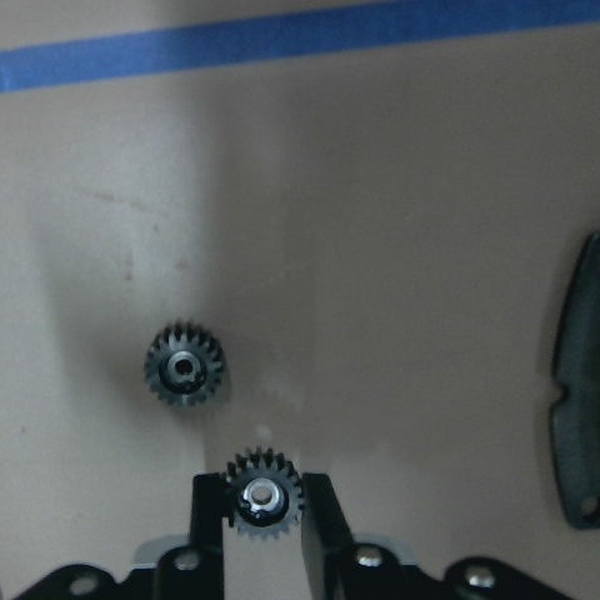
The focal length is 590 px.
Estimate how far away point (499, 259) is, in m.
0.160
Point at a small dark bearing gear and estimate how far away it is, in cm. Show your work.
Position in the image: (183, 365)
Edges: (163, 398), (207, 331)
Size in pixels = √((207 − 163)² + (398 − 331)²) = 80 px
Physical size ≈ 2.2 cm
Depth = focal length × physical size ÷ size in pixels = 590 × 2.2 ÷ 80 = 16.2 cm
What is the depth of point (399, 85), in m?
0.147
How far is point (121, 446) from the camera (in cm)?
17.8
